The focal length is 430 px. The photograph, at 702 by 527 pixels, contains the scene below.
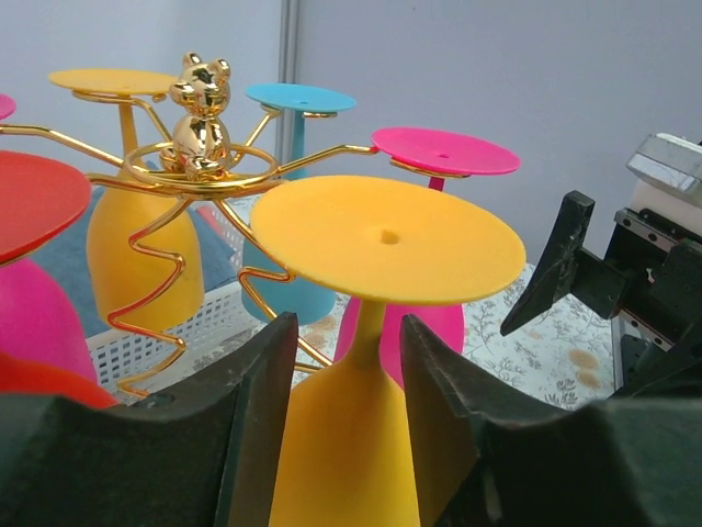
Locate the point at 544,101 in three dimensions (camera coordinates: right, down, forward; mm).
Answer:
(328, -288, 726)

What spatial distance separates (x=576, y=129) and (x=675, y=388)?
1.868 ft

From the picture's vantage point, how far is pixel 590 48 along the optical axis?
26.30 inches

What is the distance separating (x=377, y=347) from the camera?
137 mm

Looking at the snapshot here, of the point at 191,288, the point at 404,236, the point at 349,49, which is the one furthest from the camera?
the point at 349,49

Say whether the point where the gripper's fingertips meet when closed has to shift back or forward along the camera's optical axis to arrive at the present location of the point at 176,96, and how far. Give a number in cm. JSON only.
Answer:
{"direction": "forward", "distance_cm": 4.2}

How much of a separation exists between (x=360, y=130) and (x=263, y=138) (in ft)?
0.70

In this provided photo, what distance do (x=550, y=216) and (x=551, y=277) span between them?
51.7 cm

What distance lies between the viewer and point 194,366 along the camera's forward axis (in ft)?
0.31

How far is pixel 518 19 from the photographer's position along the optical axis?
0.69 metres

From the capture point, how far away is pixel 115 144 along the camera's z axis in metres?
0.62

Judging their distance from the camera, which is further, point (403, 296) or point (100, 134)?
point (100, 134)

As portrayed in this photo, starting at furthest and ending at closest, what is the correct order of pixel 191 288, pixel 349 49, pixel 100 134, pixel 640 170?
pixel 349 49
pixel 100 134
pixel 191 288
pixel 640 170

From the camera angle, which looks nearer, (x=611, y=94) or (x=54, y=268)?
(x=54, y=268)

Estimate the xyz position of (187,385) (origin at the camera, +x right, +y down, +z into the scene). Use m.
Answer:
(-0.033, 0.023, 0.085)

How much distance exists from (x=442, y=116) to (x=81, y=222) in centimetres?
62.9

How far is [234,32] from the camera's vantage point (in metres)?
0.75

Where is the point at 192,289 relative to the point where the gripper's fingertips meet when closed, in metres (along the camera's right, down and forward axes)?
(-0.122, -0.003, 0.184)

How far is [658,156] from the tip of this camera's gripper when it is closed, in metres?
0.23

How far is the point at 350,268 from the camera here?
0.323 ft

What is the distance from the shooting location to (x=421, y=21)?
2.494 feet

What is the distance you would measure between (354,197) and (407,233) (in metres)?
0.03

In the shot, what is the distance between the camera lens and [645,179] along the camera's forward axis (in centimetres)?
26.6

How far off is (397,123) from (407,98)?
52mm

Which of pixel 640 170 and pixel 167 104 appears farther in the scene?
pixel 167 104

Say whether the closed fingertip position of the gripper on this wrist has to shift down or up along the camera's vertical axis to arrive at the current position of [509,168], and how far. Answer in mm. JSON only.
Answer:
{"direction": "up", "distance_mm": 66}

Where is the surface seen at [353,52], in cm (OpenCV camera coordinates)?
(0.0, -42.8, 83.6)
